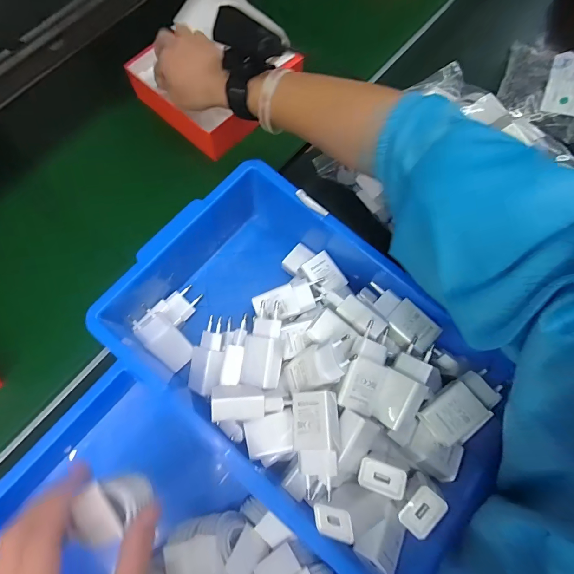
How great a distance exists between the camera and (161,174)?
1.776 feet

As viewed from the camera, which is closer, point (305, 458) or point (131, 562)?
point (131, 562)

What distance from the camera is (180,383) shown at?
368mm

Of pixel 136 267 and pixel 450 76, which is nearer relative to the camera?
pixel 136 267

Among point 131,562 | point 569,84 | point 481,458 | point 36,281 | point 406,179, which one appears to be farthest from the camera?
point 569,84

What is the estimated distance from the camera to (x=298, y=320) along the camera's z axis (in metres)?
0.39

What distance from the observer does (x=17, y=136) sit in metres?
0.54

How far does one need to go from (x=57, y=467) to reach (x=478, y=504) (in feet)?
1.28

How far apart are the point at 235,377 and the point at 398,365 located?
156mm

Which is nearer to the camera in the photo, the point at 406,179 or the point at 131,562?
the point at 131,562

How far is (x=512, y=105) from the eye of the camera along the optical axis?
0.53 meters

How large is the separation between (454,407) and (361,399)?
3.20 inches

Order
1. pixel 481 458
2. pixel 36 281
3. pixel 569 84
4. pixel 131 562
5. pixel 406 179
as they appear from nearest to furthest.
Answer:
pixel 131 562 < pixel 406 179 < pixel 481 458 < pixel 36 281 < pixel 569 84

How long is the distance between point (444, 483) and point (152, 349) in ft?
1.01

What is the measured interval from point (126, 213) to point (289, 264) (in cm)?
29.0

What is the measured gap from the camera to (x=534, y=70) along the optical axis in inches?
21.36

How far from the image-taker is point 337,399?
1.004 ft

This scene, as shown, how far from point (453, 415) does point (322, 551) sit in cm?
15.9

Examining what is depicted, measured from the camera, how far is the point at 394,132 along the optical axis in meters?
0.29

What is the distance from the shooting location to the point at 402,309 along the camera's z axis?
34.8cm

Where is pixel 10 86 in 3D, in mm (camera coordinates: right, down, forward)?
(-434, -313, 521)

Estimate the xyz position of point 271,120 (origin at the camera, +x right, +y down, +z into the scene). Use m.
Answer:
(-0.018, -0.179, 0.376)

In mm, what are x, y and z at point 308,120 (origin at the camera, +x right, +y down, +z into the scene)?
(20, -171, 364)
